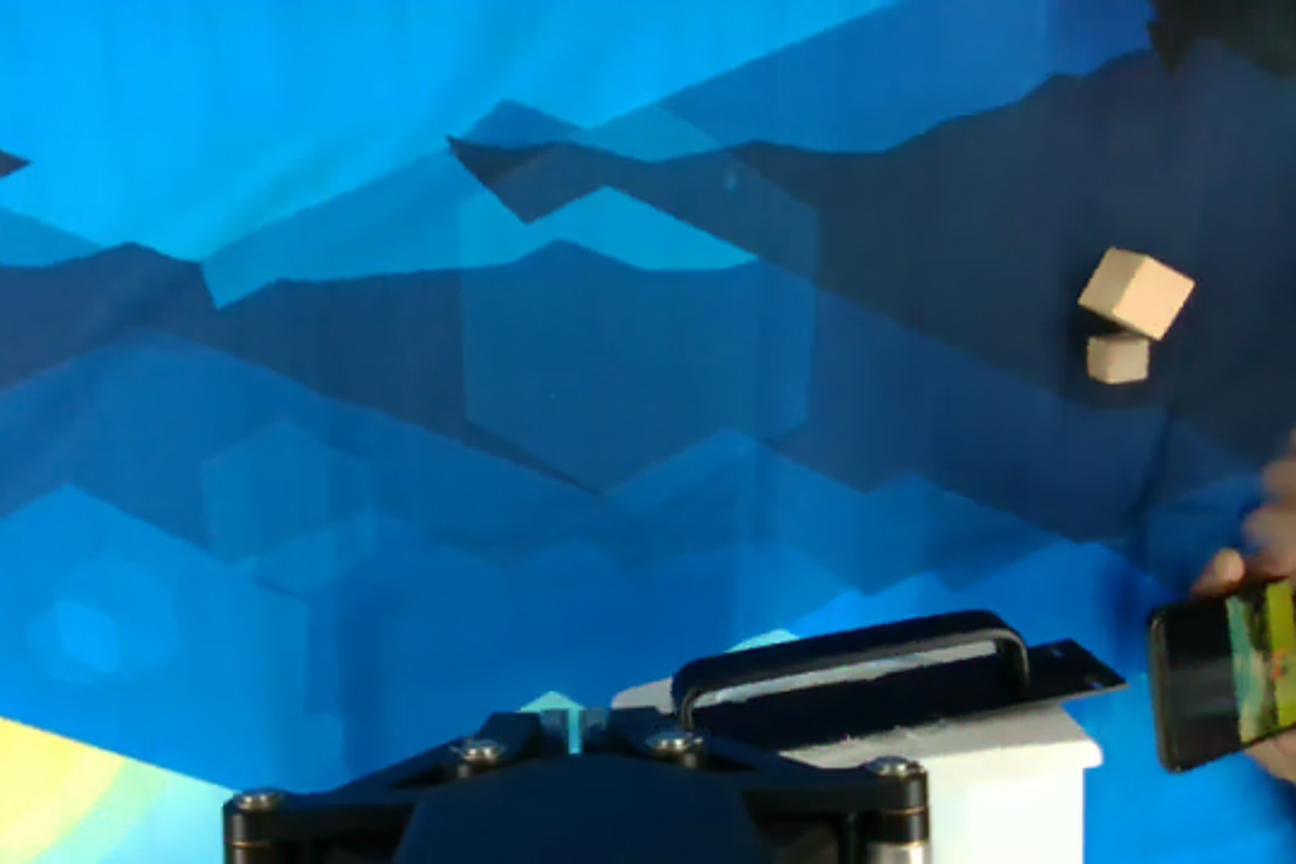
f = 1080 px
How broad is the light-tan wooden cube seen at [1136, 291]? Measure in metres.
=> I'd say 0.041 metres.
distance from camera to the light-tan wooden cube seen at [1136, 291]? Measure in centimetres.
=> It's about 50.6 centimetres away.
